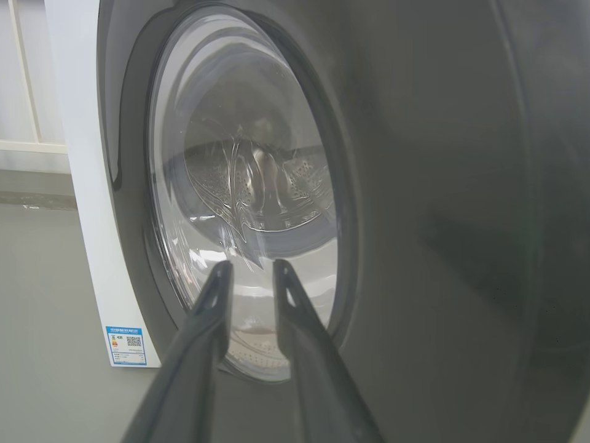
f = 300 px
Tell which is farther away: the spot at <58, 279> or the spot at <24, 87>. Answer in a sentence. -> The more distant is the spot at <24, 87>.
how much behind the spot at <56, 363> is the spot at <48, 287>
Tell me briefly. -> 183 mm behind.
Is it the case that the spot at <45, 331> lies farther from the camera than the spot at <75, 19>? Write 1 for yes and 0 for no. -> 1
